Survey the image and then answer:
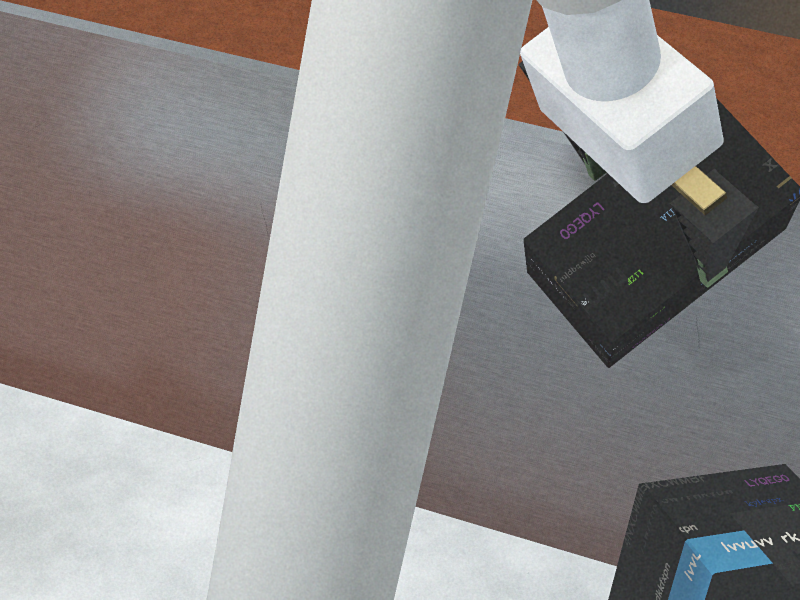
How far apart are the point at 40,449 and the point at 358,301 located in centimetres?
49.5

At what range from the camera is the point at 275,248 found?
354 millimetres

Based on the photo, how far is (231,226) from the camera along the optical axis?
3.173 feet

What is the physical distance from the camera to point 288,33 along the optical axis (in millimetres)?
4068

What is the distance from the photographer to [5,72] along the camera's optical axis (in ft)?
3.173

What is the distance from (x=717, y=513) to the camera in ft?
1.565

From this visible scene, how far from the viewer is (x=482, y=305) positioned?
36.78 inches

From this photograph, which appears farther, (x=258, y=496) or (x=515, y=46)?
(x=258, y=496)

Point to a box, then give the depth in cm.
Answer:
(643, 247), 75.7 cm

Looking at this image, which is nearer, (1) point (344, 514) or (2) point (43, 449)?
(1) point (344, 514)

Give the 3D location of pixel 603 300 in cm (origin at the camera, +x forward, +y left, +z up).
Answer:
(75.1, -11.3, 0.0)

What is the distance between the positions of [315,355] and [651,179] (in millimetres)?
352

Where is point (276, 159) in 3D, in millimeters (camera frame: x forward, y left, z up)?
(932, 85, 96)

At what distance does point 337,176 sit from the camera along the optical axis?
0.334 metres

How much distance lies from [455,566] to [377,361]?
1.374ft

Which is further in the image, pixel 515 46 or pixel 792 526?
pixel 792 526

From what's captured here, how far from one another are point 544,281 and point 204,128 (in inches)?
11.14

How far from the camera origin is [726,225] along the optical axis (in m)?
0.663
